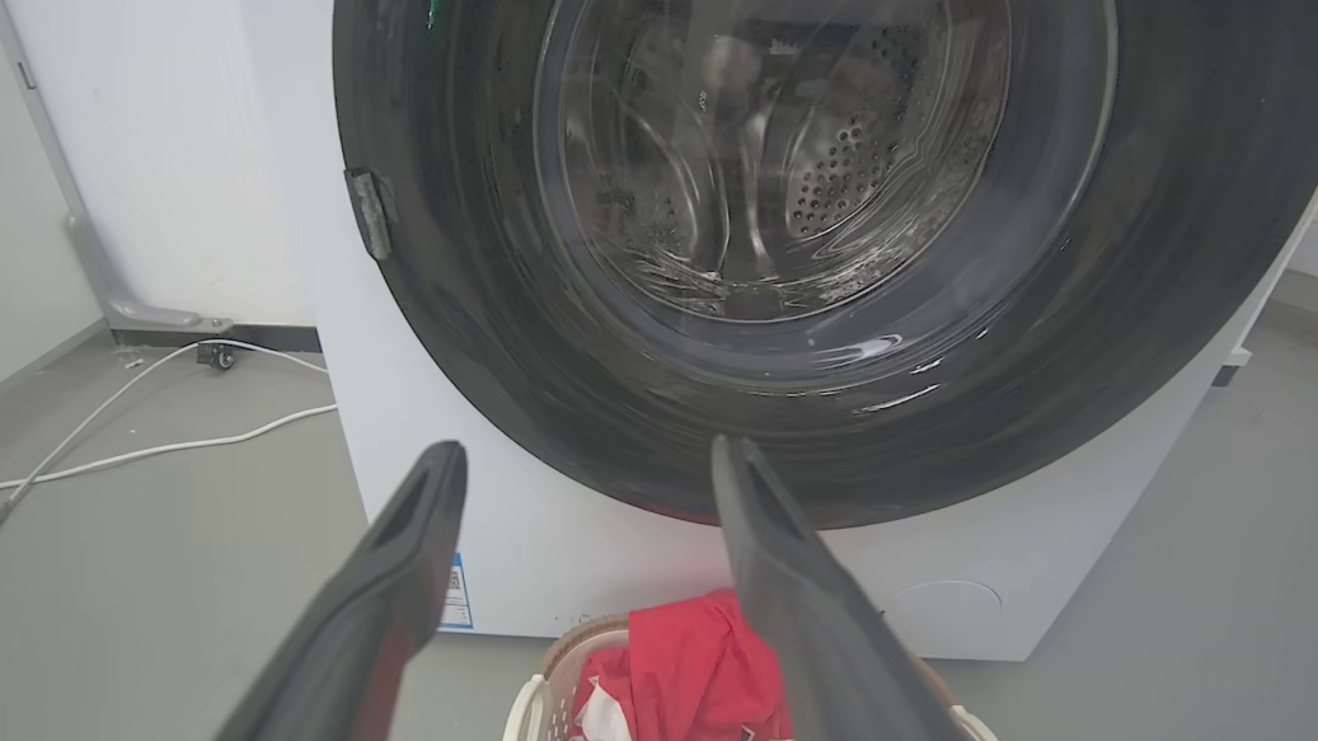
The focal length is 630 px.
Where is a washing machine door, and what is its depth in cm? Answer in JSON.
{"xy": [445, 303], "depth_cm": 36.8}
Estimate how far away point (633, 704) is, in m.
0.444
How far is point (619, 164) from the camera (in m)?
0.379
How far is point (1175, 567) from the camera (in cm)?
72.5
